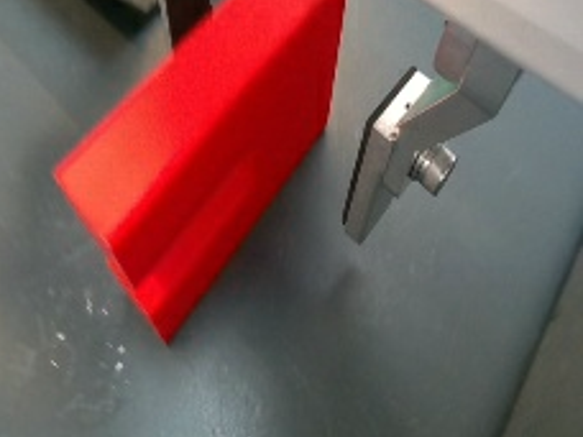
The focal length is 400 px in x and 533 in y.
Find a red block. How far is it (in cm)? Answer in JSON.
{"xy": [172, 182], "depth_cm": 10.3}
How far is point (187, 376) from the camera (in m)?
0.141
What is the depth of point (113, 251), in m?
0.096
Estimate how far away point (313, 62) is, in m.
0.139
